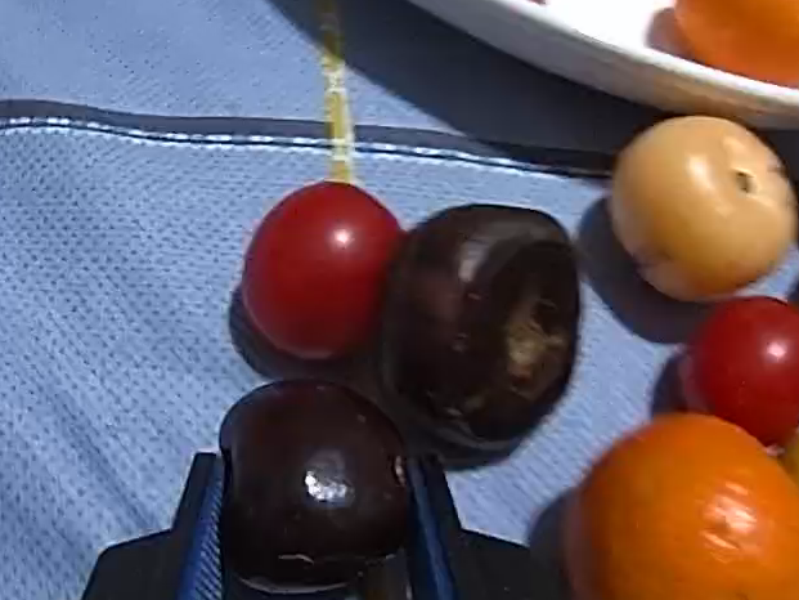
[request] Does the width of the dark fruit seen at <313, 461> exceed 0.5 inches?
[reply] yes
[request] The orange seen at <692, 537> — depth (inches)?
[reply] 4 inches
